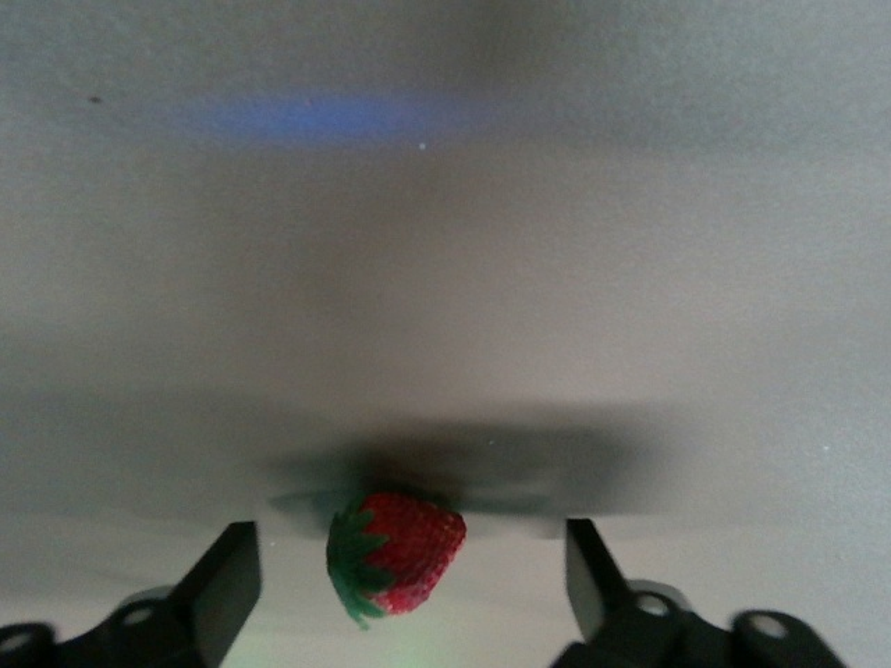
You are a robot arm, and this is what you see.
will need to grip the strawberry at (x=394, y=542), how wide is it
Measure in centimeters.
about 3.8 cm
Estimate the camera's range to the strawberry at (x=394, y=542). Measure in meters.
about 0.138 m
